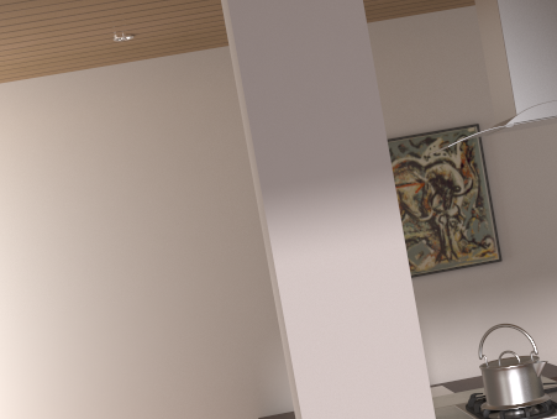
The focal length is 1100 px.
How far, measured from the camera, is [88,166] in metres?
6.17

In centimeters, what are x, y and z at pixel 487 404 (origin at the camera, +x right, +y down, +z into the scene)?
(65, 61, 339)

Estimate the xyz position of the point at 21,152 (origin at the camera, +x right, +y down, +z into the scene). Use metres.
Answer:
(-1.43, -0.31, 6.15)

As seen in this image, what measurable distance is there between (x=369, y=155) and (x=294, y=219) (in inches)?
11.7

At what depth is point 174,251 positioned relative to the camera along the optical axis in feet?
20.3

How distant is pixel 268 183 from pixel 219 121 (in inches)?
118

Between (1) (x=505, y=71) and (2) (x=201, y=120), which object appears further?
(2) (x=201, y=120)

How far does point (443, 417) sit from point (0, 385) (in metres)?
3.27

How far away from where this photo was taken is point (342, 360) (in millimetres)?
3275

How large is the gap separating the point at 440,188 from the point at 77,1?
2519mm

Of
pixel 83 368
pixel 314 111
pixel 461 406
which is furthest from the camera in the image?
pixel 83 368

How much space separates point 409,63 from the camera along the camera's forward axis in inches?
248

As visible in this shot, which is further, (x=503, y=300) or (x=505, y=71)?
(x=503, y=300)

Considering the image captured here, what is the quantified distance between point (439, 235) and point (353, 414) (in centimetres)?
310

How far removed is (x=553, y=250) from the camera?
6.31 meters

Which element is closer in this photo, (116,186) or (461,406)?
(461,406)

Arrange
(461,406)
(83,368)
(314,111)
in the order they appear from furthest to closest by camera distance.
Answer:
(83,368) > (461,406) > (314,111)

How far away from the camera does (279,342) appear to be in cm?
620

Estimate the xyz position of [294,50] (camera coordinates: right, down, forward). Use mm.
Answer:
(49, -474, 3300)

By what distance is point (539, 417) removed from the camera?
3282mm

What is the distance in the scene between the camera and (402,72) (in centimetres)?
630

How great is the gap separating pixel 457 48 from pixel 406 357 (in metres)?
3.39

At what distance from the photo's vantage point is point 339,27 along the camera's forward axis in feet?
10.9
